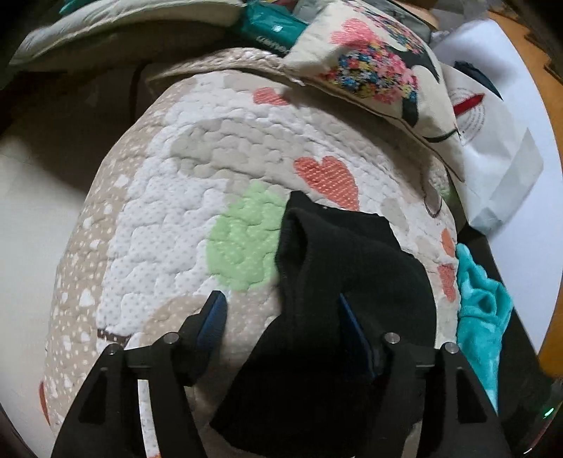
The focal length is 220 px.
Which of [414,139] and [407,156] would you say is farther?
[407,156]

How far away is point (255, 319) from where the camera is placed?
0.13 m

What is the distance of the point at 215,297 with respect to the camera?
0.364 ft

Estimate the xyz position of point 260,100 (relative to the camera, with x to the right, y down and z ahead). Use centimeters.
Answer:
(-2.3, -15.9, 21.4)

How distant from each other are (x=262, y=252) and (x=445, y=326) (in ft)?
1.18

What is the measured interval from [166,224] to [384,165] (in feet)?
1.03

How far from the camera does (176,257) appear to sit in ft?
0.41

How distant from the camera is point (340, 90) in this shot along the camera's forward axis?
22.0cm

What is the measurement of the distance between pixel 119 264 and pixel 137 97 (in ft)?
1.43

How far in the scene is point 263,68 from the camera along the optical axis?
24.1 centimetres

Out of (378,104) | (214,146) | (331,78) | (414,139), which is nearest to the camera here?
(214,146)

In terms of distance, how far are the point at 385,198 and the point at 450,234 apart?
0.951 feet

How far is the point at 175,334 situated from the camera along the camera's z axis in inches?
2.96

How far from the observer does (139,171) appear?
0.14 meters

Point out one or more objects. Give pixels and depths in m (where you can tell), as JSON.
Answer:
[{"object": "flowered pillow", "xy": [380, 70], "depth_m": 0.194}, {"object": "black pants", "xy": [337, 296]}]

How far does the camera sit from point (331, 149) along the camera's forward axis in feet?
0.82

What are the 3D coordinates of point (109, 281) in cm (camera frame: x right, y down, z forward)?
(-10.7, 2.7, 10.2)

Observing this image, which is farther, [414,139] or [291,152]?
[414,139]
